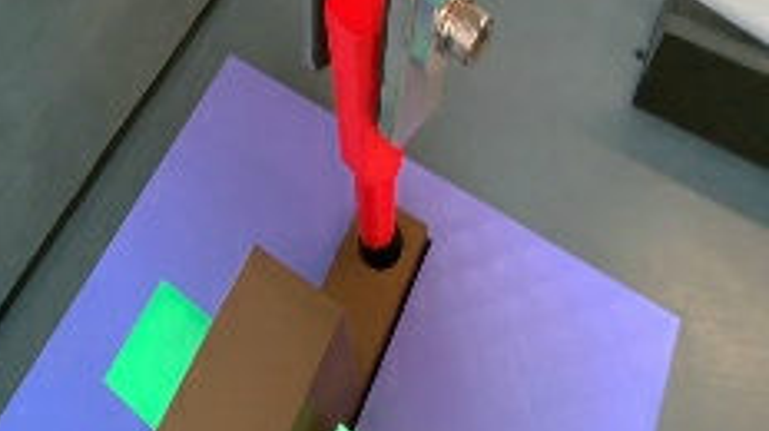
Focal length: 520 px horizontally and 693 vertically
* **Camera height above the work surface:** 27cm
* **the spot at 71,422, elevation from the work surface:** 5cm
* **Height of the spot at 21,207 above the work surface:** 2cm
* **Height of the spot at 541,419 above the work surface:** 5cm
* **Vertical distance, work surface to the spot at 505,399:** 5cm
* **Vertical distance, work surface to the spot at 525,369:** 5cm
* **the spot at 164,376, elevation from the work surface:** 11cm
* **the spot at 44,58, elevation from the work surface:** 5cm
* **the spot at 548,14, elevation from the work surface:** 0cm
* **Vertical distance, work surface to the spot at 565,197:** 0cm
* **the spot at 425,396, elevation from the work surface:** 5cm
